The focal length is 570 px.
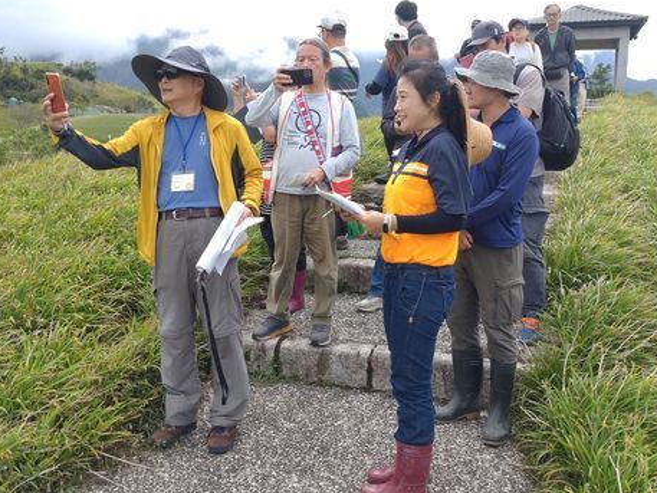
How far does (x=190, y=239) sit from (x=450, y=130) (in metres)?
1.55

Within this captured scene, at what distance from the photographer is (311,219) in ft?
13.5

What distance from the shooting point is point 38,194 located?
6.23 metres

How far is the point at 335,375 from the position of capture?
4.03 m

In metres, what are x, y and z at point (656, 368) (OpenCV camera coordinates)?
(1.87, 0.69, 3.33)

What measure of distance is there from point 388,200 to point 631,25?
2665cm

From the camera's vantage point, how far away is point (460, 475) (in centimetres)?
313

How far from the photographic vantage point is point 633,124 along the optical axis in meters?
10.5

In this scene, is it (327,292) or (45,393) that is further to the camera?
(327,292)

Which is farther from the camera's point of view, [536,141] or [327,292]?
[327,292]

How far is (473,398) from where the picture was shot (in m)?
3.65

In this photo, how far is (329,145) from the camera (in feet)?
13.4

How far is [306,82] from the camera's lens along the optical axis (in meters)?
3.81

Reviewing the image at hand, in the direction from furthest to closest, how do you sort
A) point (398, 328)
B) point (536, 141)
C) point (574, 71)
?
point (574, 71) > point (536, 141) > point (398, 328)

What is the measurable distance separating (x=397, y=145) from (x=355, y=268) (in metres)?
1.18

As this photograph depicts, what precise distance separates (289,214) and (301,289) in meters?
0.97

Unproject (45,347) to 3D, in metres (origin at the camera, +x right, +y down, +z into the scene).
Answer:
(-1.86, 0.66, 3.68)

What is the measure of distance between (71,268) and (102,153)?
5.90 feet

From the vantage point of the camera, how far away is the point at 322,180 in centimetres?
399

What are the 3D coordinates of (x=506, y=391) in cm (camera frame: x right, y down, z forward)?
(105, 85, 341)

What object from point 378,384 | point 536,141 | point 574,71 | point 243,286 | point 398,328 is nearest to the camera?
point 398,328

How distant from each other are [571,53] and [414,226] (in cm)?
756
